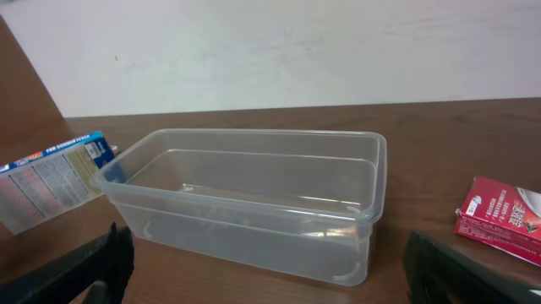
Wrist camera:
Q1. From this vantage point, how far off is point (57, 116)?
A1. That's 935 millimetres.

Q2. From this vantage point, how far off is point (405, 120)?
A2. That's 498 millimetres.

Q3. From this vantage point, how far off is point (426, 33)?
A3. That's 486 millimetres.

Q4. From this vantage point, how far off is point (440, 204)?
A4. That's 315 millimetres.

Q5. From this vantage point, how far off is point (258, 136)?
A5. That's 340 millimetres.

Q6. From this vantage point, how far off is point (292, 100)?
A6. That's 637 millimetres.

